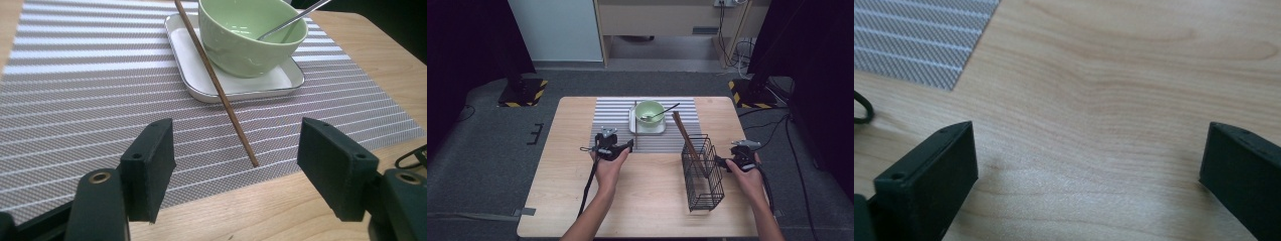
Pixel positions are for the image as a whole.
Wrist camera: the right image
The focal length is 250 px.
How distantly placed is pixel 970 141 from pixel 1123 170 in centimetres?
6.1

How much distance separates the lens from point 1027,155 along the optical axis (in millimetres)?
107

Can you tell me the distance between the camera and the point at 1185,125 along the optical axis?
11.2 centimetres

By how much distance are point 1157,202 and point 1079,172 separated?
3.3cm

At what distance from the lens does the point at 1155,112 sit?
115 millimetres

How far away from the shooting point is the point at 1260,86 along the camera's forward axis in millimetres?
121

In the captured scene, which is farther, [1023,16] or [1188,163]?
[1023,16]

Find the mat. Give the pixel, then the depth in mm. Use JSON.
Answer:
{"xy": [920, 30], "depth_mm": 136}

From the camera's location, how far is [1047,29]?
136 millimetres

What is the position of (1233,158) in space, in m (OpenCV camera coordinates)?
(0.048, 0.011, 0.073)

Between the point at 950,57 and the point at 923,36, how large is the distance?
24 mm

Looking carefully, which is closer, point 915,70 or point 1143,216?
point 1143,216

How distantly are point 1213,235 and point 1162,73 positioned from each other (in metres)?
0.073

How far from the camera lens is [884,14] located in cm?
14.2

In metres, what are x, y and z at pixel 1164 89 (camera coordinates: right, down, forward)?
(0.047, -0.015, 0.120)

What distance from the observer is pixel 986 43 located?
0.133 m

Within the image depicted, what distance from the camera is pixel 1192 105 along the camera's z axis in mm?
117

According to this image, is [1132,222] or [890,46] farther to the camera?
[890,46]
